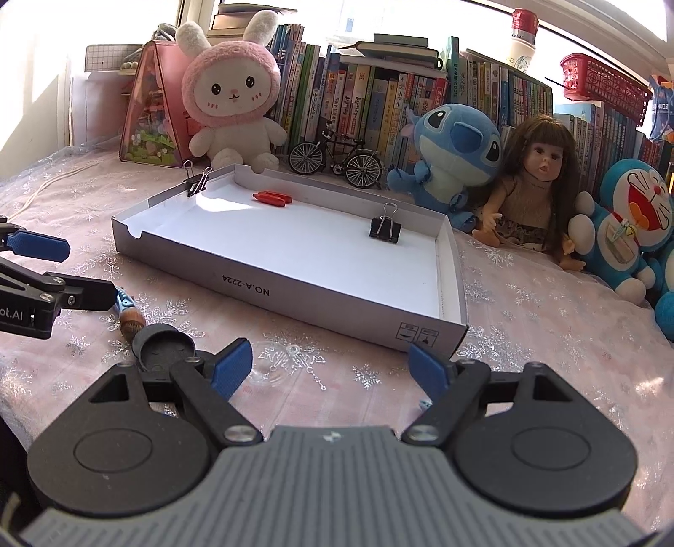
Question: What depth does the camera see the point at (284,166) at? Roughly is fine.
Answer: 579 millimeters.

Question: How far off is the point at (421,307) from whoever took this picture? Roughly is fine.
Answer: 254 millimeters.

Question: Which one is closer to the lens, the point at (239,365) or the point at (466,25), in this image?
Answer: The point at (239,365).

Question: How much more depth does the point at (536,160) have than the point at (410,403)? Roughly is fine.
Answer: 204 millimeters.

Question: Roughly how far is the point at (410,403) from the point at (113,240) in the actual scene? Roughly is fine.
Answer: 302 millimeters.

Question: How far into the scene is the point at (113,240), counting from the camera? Roughly is fine.
Answer: 260 millimeters.

